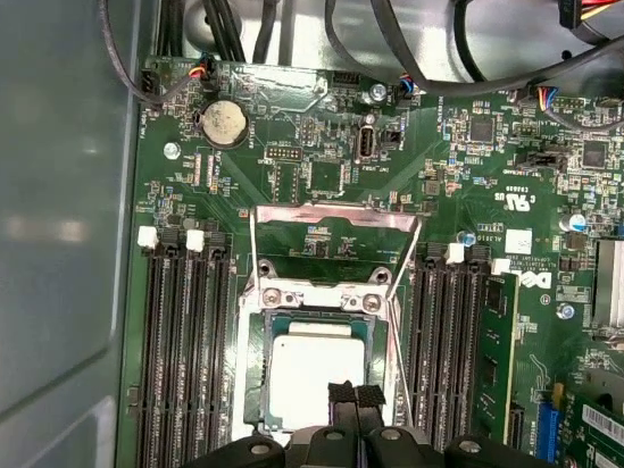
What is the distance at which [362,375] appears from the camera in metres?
0.208

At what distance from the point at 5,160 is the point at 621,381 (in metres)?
0.226

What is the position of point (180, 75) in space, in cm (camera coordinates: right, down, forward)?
(-6.2, -7.4, 21.1)

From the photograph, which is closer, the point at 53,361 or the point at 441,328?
the point at 53,361

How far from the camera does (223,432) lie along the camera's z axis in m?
0.213

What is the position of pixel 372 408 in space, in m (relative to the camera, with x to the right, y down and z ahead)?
(0.018, 0.051, 0.132)

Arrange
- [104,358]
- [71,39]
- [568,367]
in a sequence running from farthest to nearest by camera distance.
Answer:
[568,367] > [104,358] > [71,39]

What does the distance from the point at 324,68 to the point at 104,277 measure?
14.3 cm

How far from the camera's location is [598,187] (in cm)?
21.6

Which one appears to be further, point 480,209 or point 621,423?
point 480,209

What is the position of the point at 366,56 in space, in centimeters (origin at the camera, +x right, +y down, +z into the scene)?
(2.8, -9.0, 22.6)

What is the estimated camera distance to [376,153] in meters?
0.213

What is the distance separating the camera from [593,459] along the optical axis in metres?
0.180

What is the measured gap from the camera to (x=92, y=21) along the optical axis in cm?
16.6

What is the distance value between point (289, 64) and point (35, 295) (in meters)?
0.154

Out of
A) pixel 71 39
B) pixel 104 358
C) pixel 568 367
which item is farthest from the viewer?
pixel 568 367

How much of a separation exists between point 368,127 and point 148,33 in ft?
0.376

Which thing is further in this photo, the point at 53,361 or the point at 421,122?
the point at 421,122

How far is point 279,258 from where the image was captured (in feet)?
0.699

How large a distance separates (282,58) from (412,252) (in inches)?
4.60

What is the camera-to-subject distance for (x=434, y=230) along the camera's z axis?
8.45 inches

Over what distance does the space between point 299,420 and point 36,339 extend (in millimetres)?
115

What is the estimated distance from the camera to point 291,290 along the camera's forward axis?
208mm
